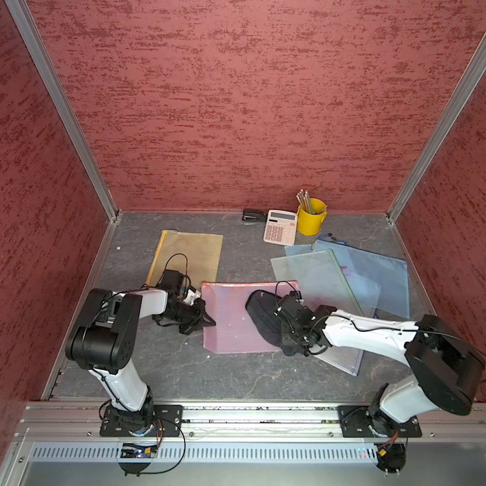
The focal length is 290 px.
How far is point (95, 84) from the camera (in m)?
0.866
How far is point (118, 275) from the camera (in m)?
1.046
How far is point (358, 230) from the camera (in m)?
1.181
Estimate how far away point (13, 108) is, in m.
0.721
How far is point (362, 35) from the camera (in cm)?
76.3
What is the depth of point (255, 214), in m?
1.197
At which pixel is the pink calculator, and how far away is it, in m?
(281, 229), 1.153 m
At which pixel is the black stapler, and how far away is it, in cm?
(248, 216), 119.8 cm
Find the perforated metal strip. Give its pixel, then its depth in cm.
(223, 452), 71.6 cm
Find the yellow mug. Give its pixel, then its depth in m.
(309, 224), 1.113 m
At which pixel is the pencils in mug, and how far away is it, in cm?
(303, 196), 105.5 cm
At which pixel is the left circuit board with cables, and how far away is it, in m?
(127, 450), 0.734 m
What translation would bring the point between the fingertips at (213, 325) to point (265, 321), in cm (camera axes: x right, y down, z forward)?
16.2, -1.2, -0.6
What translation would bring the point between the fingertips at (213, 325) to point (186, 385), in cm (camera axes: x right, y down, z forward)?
-6.4, 13.5, -11.0
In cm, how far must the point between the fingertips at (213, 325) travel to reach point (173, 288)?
20.3
